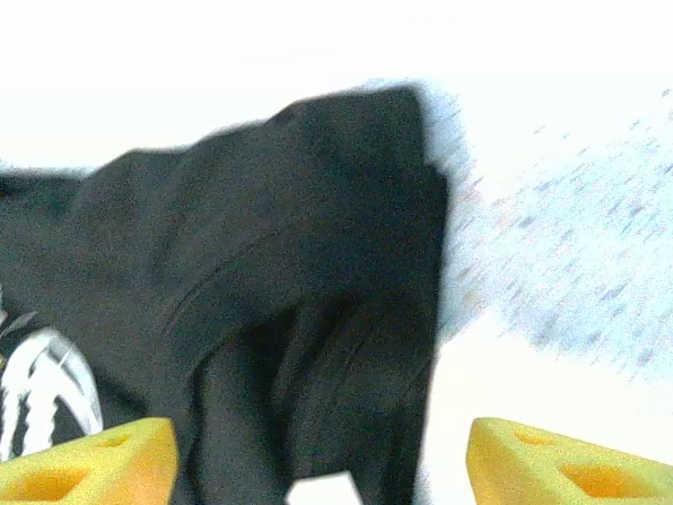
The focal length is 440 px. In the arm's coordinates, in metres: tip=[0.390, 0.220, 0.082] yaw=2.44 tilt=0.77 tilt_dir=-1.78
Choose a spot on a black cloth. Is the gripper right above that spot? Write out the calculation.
Black cloth: pixel (239, 281)
Going straight down, the gripper lands at: (392, 412)
Offset right in the image: about -0.036 m
Offset up in the image: about 0.040 m
Image right, in the arm's axes = (cos(yaw), sin(yaw)) = (cos(2.44), sin(2.44)) = (-0.764, 0.645)
Image up, in the arm's axes = (-sin(yaw), cos(yaw)) = (-0.645, -0.764)
Move = offset right * image right + offset up * image up = -0.036 * (-0.764, 0.645) + 0.040 * (-0.645, -0.764) = (0.002, -0.054) m
Goal = tip + move = (0.390, 0.220) + (0.002, -0.054) = (0.392, 0.166) m
Distance to move = sqrt(0.002^2 + (-0.054)^2) = 0.054 m
Lined up (within 0.02 m)? 0.054 >= 0.02, so no
